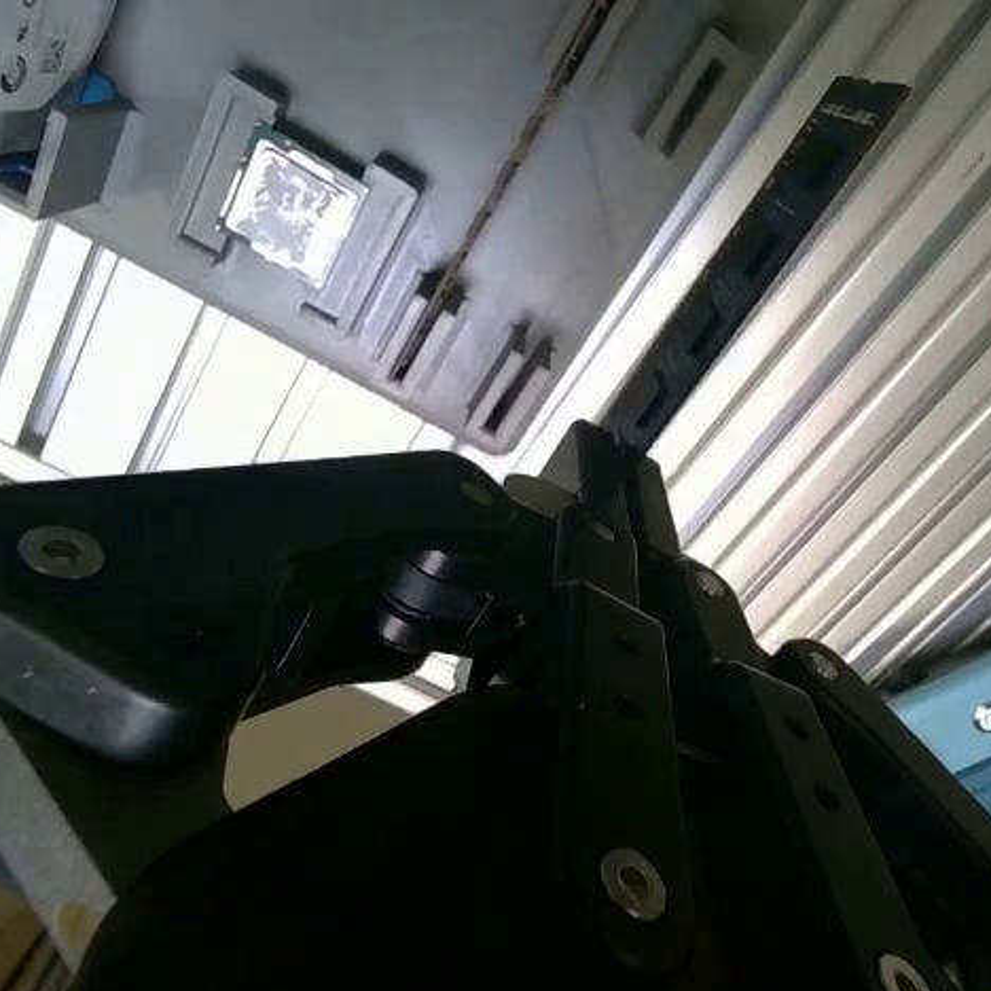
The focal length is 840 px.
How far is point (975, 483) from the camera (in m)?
0.336
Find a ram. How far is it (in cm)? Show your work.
Pixel: (744, 267)
Edge pixels: (619, 435), (874, 83)
Size in the image = √((874 − 619)² + (435 − 83)²) = 435 px
True size ≈ 7.2 cm
Distance = focal length × true size ÷ size in the image = 840 × 7.2 ÷ 435 = 13.9 cm
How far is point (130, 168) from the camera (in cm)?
26.5
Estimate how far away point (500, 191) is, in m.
0.271
